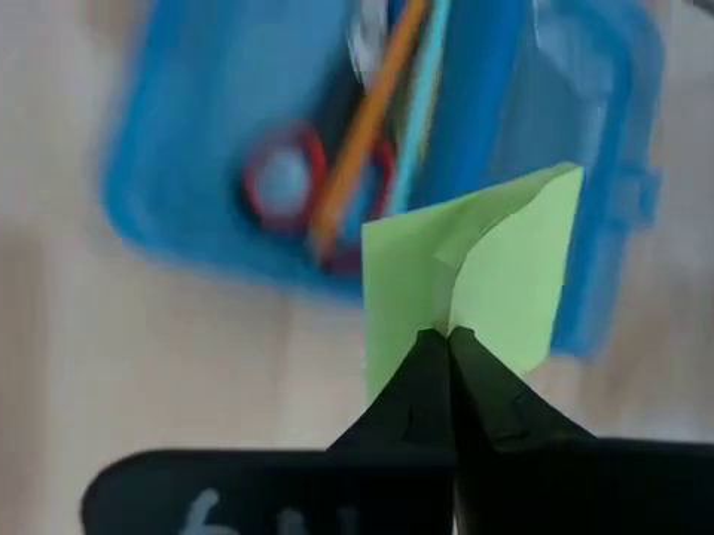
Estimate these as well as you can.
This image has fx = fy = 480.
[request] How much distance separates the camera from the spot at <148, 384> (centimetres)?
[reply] 20.6 centimetres
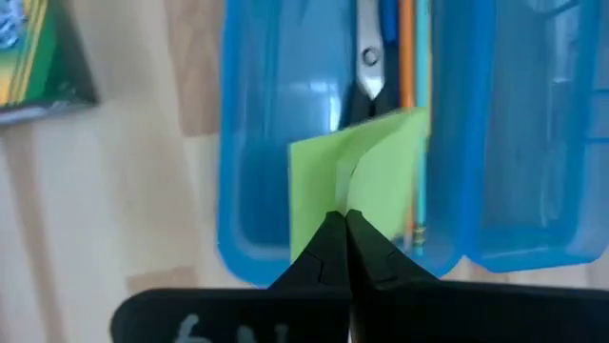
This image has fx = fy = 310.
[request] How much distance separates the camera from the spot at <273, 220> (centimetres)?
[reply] 18.7 centimetres
